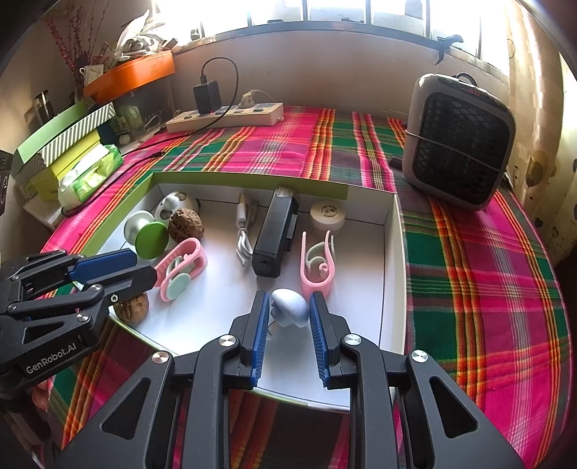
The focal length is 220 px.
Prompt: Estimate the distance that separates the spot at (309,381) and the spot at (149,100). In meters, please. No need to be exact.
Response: ~0.66 meters

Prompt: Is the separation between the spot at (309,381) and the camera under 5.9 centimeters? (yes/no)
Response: no

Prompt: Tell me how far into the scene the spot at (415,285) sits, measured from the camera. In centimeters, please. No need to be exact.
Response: ~14 centimeters

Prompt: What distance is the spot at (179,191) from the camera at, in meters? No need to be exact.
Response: ~0.21 meters

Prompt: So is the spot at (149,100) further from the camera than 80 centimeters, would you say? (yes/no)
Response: no

